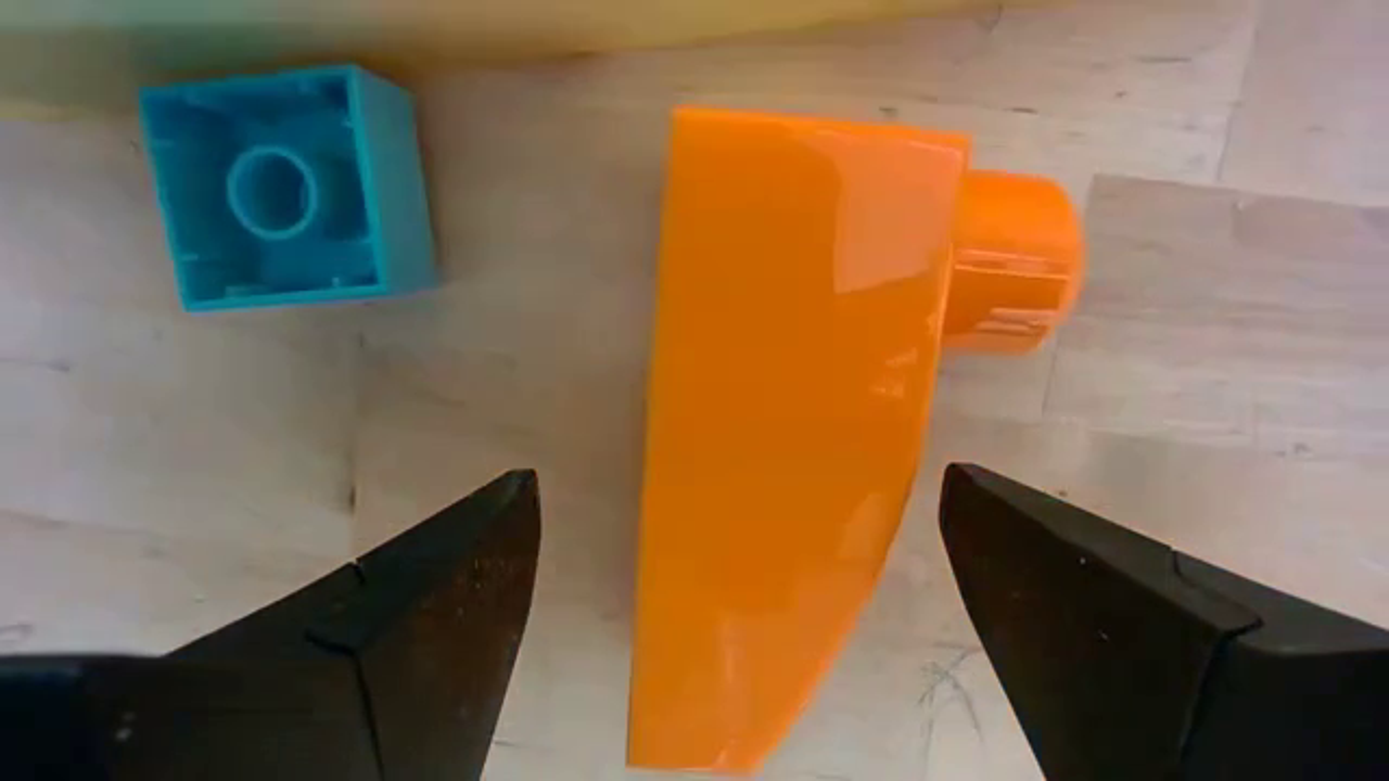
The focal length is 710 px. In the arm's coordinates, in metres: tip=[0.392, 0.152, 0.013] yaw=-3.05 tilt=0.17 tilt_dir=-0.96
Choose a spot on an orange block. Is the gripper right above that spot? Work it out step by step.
Orange block: at (856, 252)
Going straight down, the gripper lands at: (760, 510)
Error right in the image ≈ 0.012 m
Error up in the image ≈ 0.039 m
Image right, in the arm's axes = (cos(yaw), sin(yaw)) = (cos(-3.05), sin(-3.05)) = (-0.996, -0.091)
Image up, in the arm's axes = (-sin(yaw), cos(yaw)) = (0.091, -0.996)
Move = error right × image right + error up × image up = 0.012 × (-0.996, -0.091) + 0.039 × (0.091, -0.996) = (-0.008, -0.040) m
Target = tip + move = (0.392, 0.152) + (-0.008, -0.040) = (0.384, 0.112) m
Distance to move = √((-0.008)² + (-0.040)²) = 0.041 m
Lined up (within 0.02 m)? 0.041 ≥ 0.02, so no
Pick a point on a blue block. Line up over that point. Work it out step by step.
Blue block: at (283, 148)
Going straight down, the gripper lands at: (760, 510)
Error right in the image ≈ -0.070 m
Error up in the image ≈ 0.054 m
Image right, in the arm's axes = (cos(yaw), sin(yaw)) = (cos(-3.05), sin(-3.05)) = (-0.996, -0.091)
Image up, in the arm's axes = (-sin(yaw), cos(yaw)) = (0.091, -0.996)
Move = error right × image right + error up × image up = -0.070 × (-0.996, -0.091) + 0.054 × (0.091, -0.996) = (0.075, -0.047) m
Target = tip + move = (0.392, 0.152) + (0.075, -0.047) = (0.467, 0.105) m
Distance to move = √(0.075² + (-0.047)²) = 0.089 m
Lined up before moving (within 0.02 m)? 0.089 ≥ 0.02, so no
